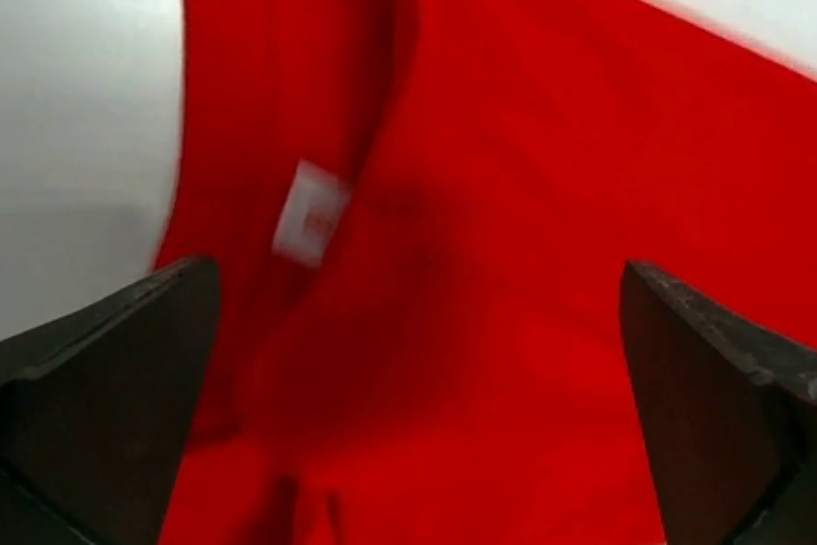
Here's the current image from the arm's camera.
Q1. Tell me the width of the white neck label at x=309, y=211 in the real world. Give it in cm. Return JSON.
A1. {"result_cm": 1.6}

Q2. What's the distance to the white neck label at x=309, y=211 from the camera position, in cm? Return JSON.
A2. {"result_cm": 19.9}

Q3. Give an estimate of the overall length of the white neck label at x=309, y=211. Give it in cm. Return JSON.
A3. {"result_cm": 2.6}

